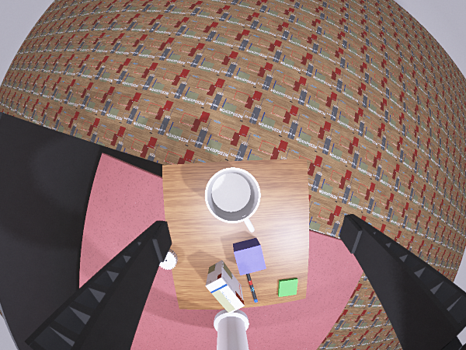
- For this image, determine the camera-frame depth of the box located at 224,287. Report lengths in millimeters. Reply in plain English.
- The camera sees the box located at 224,287 at a depth of 320 mm.
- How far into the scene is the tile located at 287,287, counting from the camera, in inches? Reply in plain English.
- The camera sees the tile located at 287,287 at a depth of 16 in.
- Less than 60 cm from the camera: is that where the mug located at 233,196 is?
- Yes
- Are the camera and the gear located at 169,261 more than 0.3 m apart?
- Yes
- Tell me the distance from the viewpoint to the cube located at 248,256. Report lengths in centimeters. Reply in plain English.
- From the viewpoint of this photo, the cube located at 248,256 is 36 cm away.
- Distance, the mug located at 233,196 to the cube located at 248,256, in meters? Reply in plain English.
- The cube located at 248,256 lies at a distance from the mug located at 233,196 of about 0.13 m.
